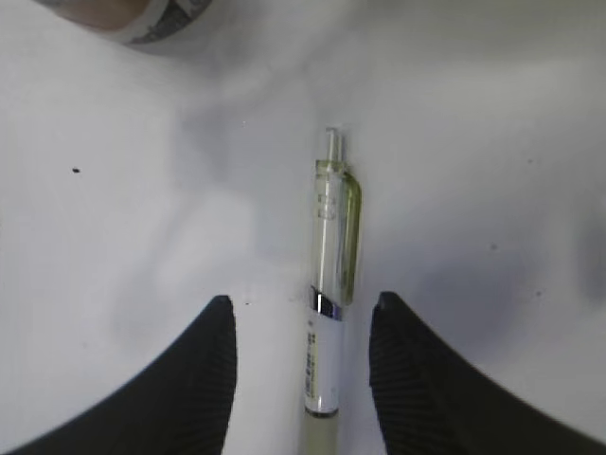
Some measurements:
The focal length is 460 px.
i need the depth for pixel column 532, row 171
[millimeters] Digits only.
157
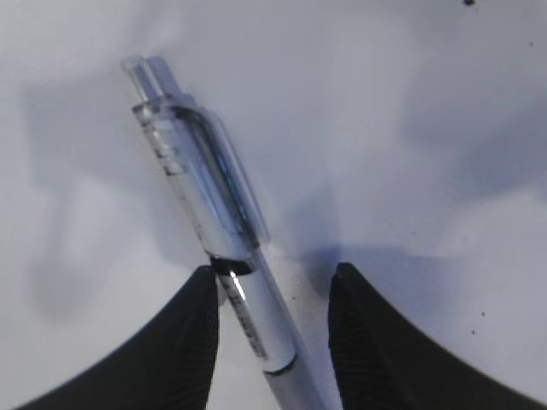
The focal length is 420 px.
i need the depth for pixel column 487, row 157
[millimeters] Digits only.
114
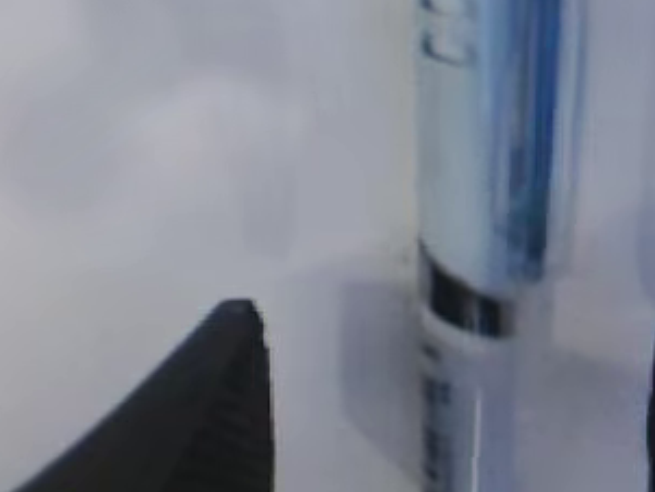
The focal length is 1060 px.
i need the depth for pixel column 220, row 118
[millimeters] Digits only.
129
